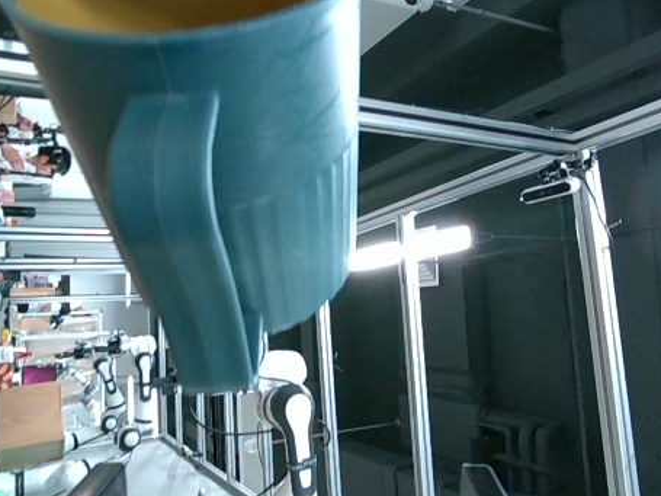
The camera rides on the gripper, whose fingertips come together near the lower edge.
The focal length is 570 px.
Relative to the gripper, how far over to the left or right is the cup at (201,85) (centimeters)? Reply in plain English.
The left-right offset of the cup at (201,85) with respect to the end effector is 1.5cm to the left.

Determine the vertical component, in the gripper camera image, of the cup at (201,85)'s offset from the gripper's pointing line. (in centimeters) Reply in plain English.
In the eye-in-hand camera, the up/down gap between the gripper's aim and the cup at (201,85) is 10.1cm up.

